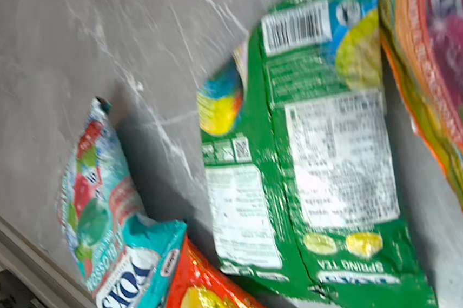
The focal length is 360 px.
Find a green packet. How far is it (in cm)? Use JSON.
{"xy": [309, 224], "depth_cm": 18.7}
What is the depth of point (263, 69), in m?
0.190
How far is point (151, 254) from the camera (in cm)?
26.0
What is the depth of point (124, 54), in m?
0.306
